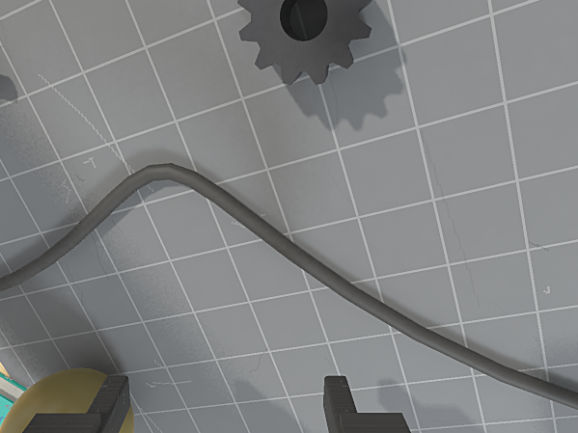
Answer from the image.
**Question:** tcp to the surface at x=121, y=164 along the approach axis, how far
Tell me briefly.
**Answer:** About 43 mm along the axis.

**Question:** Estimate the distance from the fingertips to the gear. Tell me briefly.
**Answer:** approx 117 mm

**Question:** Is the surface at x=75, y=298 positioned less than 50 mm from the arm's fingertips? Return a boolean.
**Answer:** False

